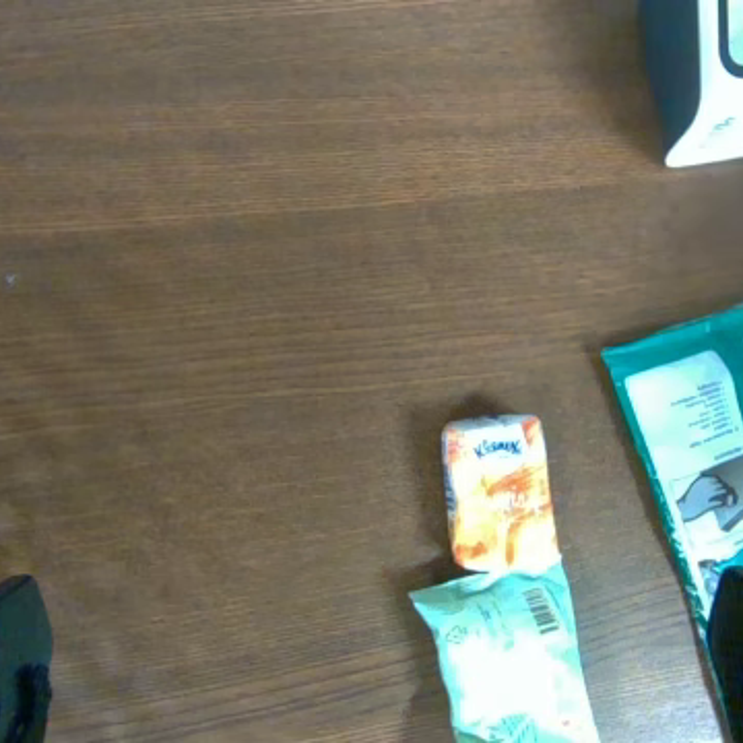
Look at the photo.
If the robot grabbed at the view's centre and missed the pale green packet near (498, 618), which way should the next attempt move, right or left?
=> right
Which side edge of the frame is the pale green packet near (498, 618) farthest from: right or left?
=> left
